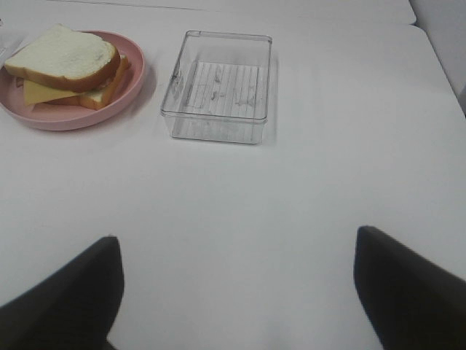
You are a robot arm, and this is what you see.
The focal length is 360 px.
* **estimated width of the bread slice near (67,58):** 13.1 cm
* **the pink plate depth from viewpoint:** 50.0 cm
